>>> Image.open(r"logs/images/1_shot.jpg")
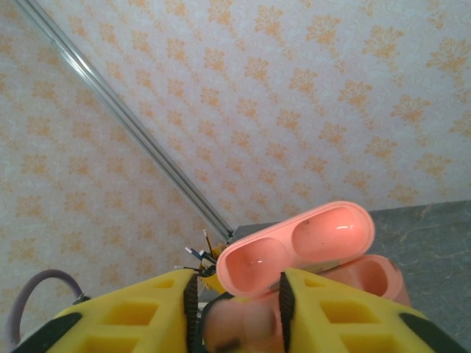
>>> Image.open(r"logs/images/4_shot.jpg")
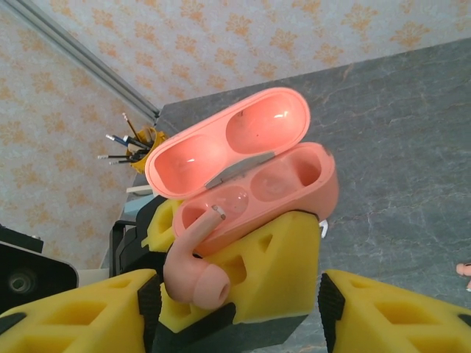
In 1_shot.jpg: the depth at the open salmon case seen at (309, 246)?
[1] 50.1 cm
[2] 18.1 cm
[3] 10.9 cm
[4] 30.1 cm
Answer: 3
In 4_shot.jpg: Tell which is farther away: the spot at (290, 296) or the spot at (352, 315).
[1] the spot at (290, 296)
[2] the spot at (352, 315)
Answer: 1
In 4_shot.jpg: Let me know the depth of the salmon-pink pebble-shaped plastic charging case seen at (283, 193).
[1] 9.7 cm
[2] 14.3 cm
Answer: 1
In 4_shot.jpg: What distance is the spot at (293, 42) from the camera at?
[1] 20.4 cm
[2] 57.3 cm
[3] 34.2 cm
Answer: 2
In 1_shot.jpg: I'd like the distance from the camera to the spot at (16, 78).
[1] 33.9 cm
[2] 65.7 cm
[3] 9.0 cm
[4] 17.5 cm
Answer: 2
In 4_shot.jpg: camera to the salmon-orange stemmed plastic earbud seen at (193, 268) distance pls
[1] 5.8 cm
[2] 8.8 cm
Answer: 2
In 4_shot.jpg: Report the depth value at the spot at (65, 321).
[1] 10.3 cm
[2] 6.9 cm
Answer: 2
